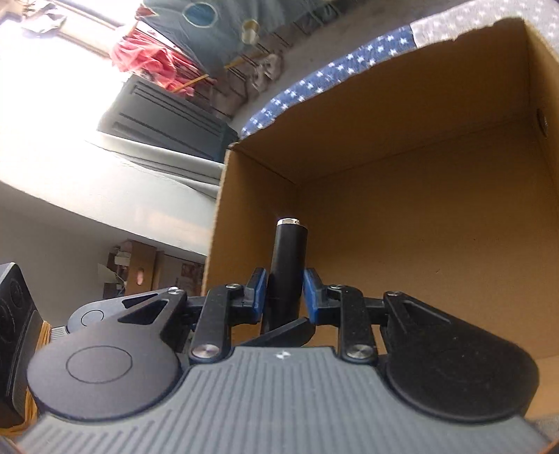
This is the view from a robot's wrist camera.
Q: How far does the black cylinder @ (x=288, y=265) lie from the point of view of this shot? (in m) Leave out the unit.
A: 0.135
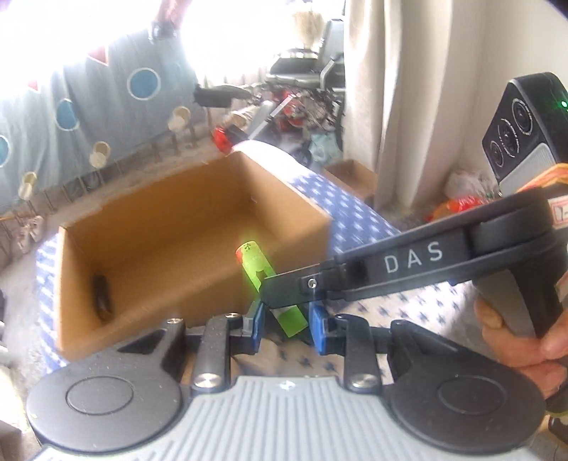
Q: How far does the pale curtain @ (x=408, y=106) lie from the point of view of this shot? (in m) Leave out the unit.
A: 0.945
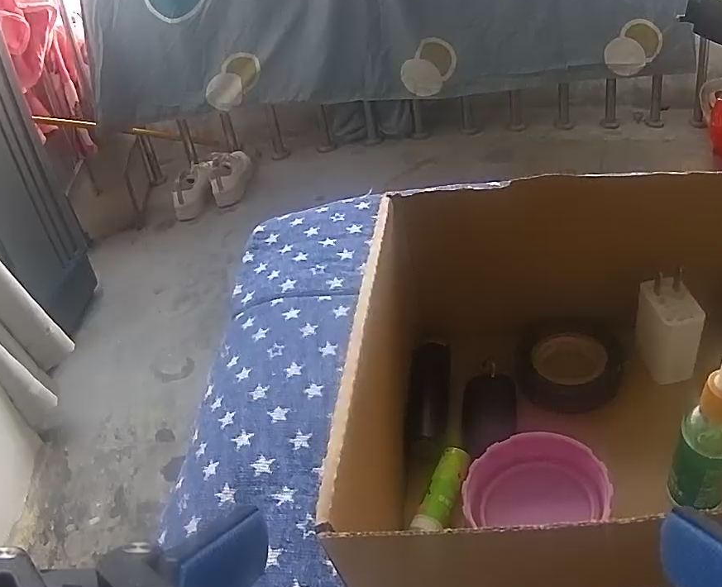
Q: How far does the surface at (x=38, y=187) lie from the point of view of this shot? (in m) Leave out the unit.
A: 1.373
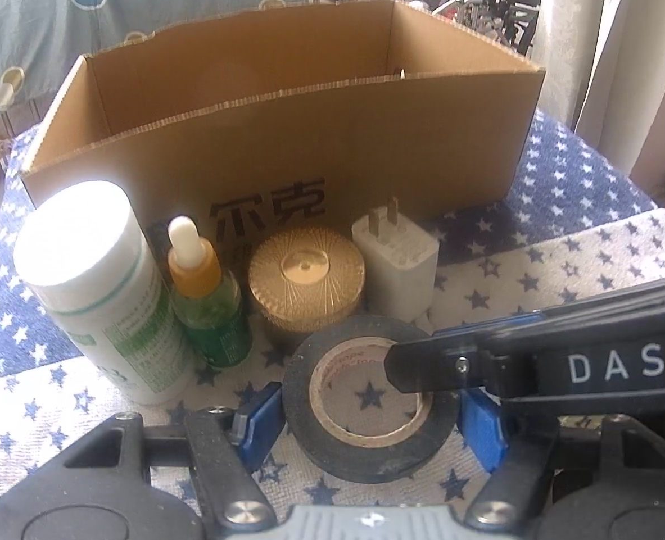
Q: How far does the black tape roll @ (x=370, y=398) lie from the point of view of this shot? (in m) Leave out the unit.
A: 0.184
